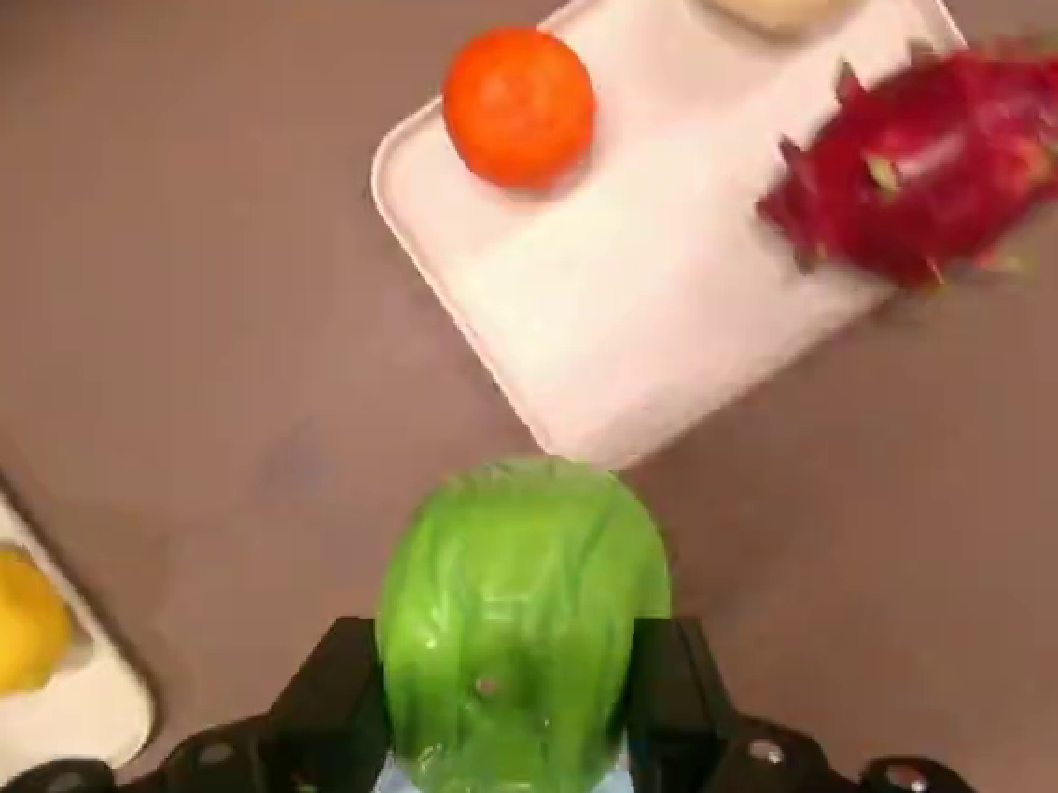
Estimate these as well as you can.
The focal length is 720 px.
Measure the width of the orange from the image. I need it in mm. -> 70 millimetres
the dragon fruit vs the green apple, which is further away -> the dragon fruit
